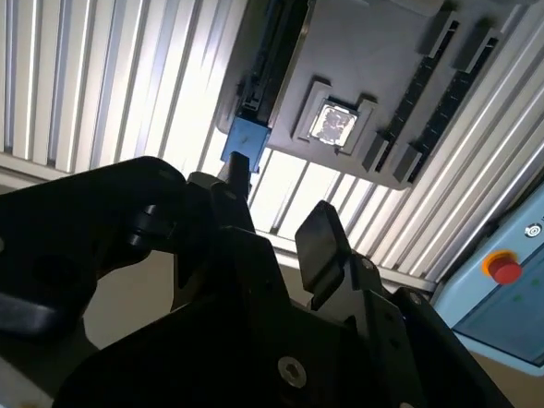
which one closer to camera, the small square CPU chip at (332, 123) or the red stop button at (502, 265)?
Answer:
The small square CPU chip, by the look of it.
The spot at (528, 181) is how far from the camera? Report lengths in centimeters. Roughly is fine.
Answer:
39 cm, roughly.
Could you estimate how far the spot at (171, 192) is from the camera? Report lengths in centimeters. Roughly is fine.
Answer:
Maybe 10 cm.
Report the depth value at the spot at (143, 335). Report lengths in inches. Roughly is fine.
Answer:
The spot at (143, 335) sits about 3 in away.
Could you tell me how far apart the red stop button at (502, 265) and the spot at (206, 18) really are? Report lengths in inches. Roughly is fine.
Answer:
I'd say 15 in.
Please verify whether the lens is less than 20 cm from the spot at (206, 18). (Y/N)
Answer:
N.
